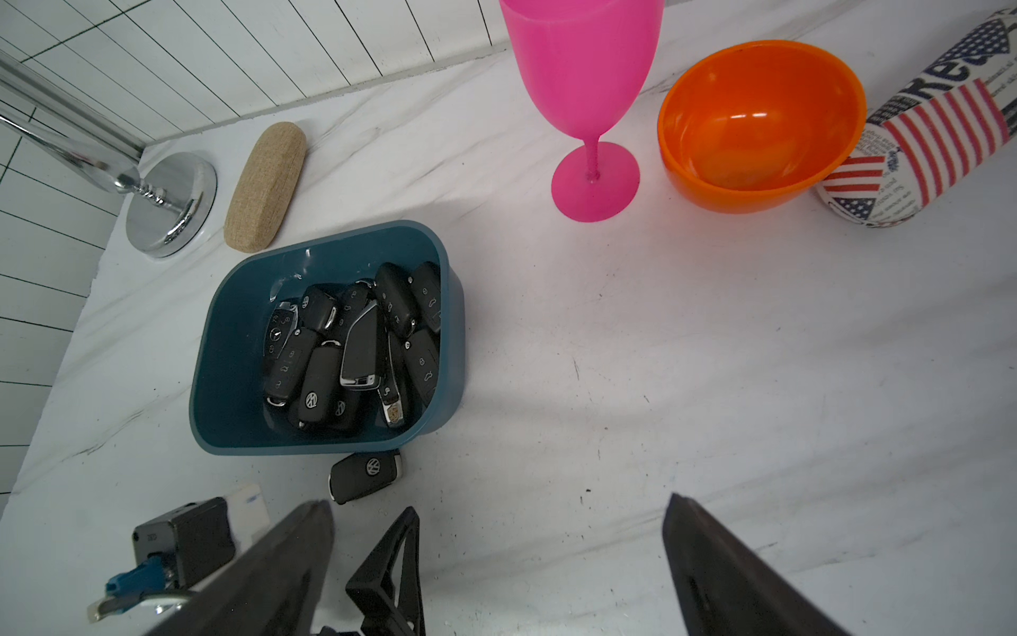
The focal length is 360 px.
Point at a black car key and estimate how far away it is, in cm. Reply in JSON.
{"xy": [425, 279], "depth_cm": 31.6}
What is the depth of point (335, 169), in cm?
43.3
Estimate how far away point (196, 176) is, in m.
0.488
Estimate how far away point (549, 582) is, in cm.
24.2
